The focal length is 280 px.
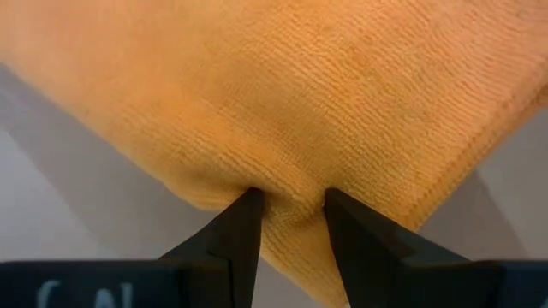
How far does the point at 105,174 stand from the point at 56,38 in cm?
5.3

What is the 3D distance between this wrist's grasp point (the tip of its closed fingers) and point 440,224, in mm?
58

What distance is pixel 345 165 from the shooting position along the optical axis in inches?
4.13

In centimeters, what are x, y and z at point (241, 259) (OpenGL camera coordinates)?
(-0.7, -2.5, -6.7)

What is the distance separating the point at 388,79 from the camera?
4.09 inches

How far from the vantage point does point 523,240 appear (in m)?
0.11

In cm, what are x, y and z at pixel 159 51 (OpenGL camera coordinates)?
(-4.2, 3.8, -10.4)

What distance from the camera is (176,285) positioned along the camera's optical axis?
3.6cm

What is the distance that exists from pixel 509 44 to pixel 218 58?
4.28 inches

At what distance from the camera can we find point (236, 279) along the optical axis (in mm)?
64

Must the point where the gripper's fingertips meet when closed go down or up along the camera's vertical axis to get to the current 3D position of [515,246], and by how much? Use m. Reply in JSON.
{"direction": "down", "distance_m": 0.019}

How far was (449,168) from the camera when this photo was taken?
105 mm

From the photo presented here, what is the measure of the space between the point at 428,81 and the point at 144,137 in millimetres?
107

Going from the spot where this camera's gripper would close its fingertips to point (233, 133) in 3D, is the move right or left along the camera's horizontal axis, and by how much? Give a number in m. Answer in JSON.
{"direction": "left", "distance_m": 0.025}

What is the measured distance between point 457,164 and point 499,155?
0.02m

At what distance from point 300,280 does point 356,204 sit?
42 mm

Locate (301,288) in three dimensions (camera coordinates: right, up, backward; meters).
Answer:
(0.012, -0.055, -0.113)

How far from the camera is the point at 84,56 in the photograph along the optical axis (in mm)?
102

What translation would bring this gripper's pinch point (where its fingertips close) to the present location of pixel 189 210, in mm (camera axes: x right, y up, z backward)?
(-43, -4, 0)

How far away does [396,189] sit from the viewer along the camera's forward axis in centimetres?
10.5

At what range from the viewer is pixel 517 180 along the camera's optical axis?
109 mm

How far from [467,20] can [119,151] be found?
0.460 ft
